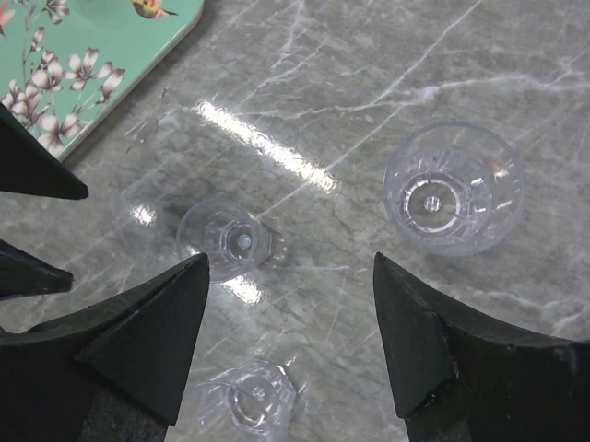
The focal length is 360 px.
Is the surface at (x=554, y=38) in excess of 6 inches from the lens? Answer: yep
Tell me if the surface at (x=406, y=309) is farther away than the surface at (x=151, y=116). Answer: nope
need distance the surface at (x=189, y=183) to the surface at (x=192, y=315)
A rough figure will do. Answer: 10 inches
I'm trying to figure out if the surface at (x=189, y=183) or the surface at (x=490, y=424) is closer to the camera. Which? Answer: the surface at (x=490, y=424)
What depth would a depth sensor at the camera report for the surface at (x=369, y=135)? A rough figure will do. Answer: 13 inches
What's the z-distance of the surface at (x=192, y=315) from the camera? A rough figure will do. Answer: 5 inches
